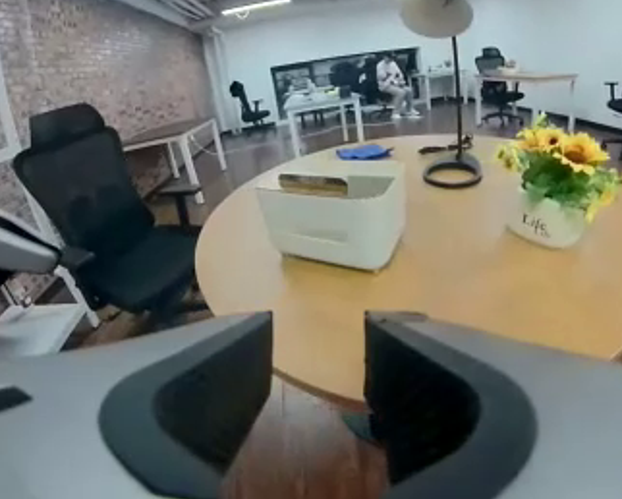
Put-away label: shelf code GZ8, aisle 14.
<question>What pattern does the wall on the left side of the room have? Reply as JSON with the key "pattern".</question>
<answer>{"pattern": "brick"}</answer>
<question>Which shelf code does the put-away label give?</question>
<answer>Shelf code GZ8</answer>
<question>What depth would a depth sensor at the camera report for point column 418, row 157? In centimetres, please. Answer in JSON.</question>
<answer>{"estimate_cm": 77.4}</answer>
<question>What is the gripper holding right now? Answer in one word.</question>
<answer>Nothing</answer>
<question>how far away is the box seen at column 327, row 215 from the camera in this shot
In centimetres, please. Answer in JSON.</question>
<answer>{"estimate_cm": 37.5}</answer>
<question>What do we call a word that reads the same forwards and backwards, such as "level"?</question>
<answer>A word that reads the same in both directions is called a palindrome.</answer>
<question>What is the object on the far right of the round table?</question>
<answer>A pot of yellow flowers</answer>
